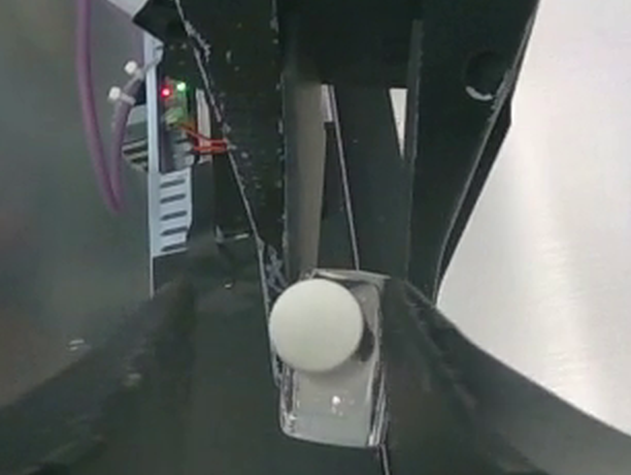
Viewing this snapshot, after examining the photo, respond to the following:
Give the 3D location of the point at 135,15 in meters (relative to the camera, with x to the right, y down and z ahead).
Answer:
(-0.095, -0.116, 0.415)

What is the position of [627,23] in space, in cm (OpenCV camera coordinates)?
(19.0, -13.0, 48.8)

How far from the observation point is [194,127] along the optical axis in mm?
537

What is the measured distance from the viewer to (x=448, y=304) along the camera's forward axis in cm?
45.4

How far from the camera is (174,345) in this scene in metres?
0.115

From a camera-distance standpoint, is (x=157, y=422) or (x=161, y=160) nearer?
(x=157, y=422)

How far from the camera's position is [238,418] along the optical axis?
0.455 m

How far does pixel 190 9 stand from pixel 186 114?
0.405 m

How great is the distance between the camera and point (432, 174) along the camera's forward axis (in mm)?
158

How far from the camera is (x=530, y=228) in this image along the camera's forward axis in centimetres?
45.8

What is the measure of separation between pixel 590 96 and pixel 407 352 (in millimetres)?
409

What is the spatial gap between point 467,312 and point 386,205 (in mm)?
81

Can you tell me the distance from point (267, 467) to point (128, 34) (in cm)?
32.6

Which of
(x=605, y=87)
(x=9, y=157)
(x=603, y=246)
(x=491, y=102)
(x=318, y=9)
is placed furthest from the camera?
(x=9, y=157)

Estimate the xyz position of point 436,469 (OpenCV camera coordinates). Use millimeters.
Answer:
(13, 25, 90)

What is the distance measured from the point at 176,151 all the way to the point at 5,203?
129 mm

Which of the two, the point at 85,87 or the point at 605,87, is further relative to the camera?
the point at 85,87

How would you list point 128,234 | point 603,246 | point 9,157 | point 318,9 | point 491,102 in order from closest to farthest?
point 491,102
point 318,9
point 603,246
point 128,234
point 9,157

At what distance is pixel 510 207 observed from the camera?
46.5 centimetres

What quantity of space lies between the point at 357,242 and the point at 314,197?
0.290 metres

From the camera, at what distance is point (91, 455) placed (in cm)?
7.4

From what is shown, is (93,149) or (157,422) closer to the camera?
(157,422)

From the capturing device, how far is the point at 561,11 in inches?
19.77
